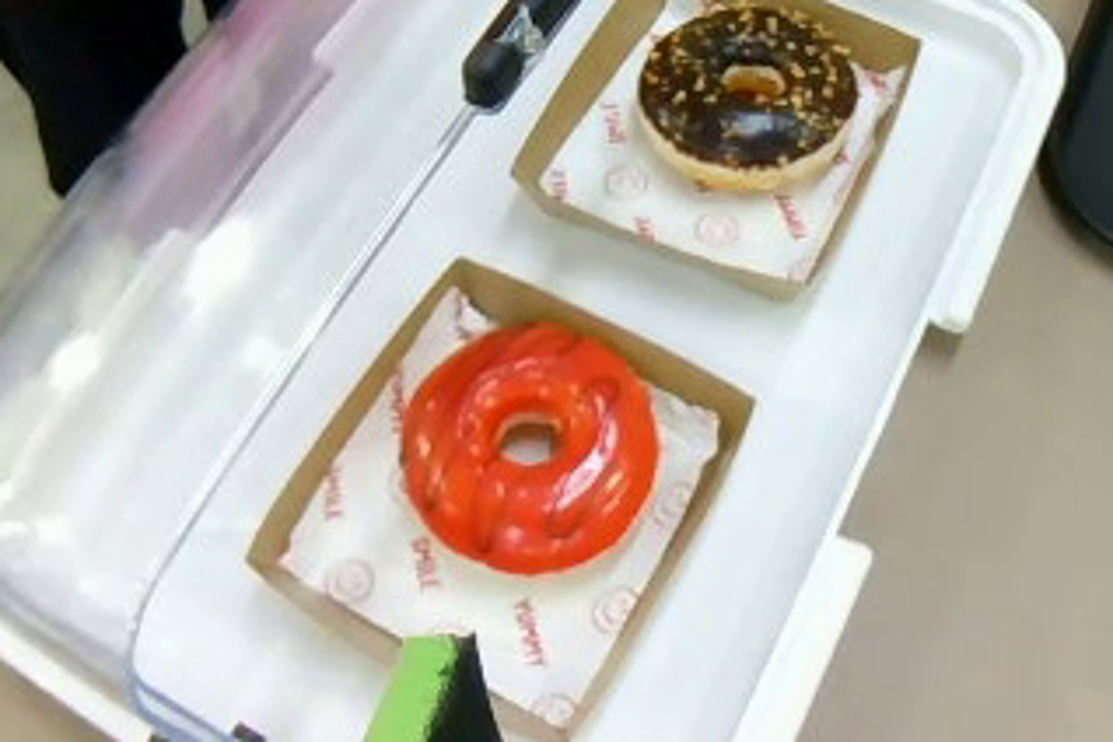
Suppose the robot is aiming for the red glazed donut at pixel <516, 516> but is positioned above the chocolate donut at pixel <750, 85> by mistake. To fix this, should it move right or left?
left
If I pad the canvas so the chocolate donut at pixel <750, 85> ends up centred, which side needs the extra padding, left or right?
right
